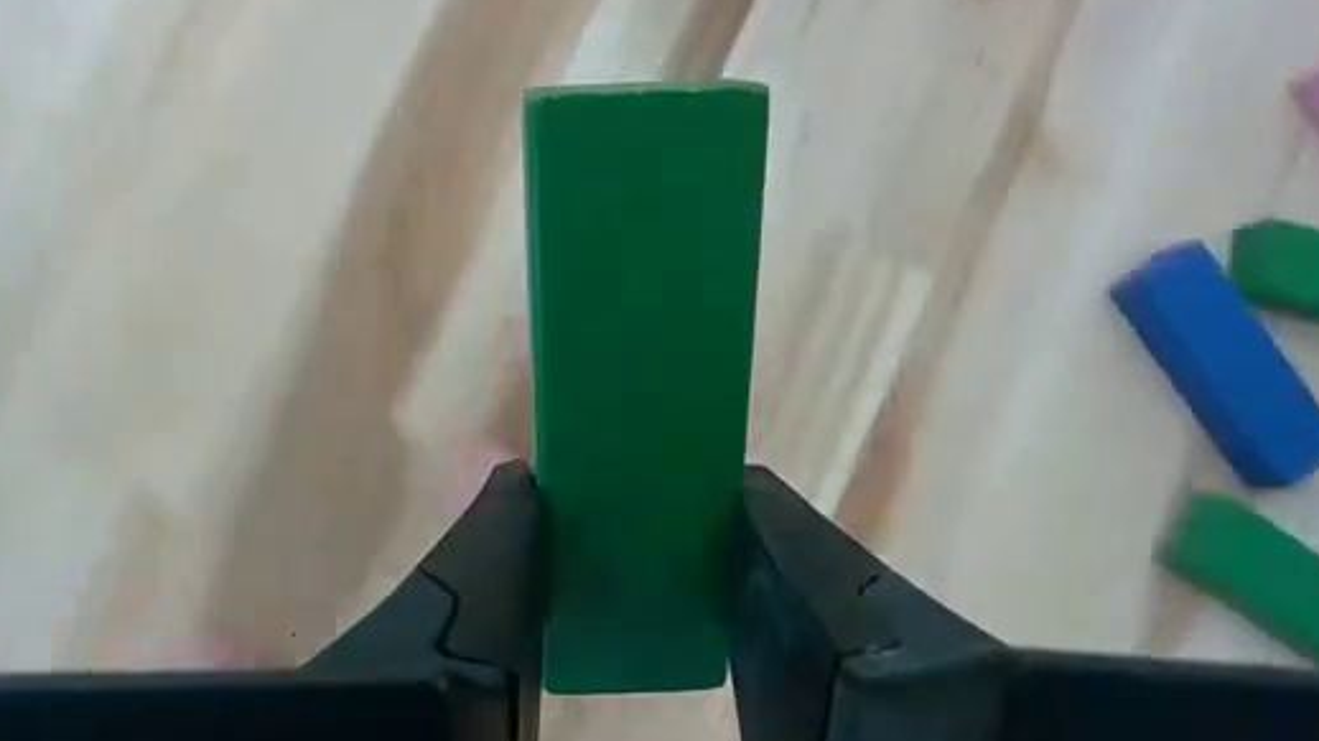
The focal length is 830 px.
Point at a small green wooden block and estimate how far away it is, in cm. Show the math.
Location: (1289, 258)
Edges: (1286, 310), (1306, 226)
Size in the image = √((1306 - 1286)² + (310 - 226)²) = 86 px
True size ≈ 2.7 cm
Distance from the camera = focal length · true size / size in the image = 830 · 2.7 / 86 = 26.1 cm
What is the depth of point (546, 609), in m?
0.095
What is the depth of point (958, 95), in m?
0.261
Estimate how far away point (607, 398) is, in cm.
9.0
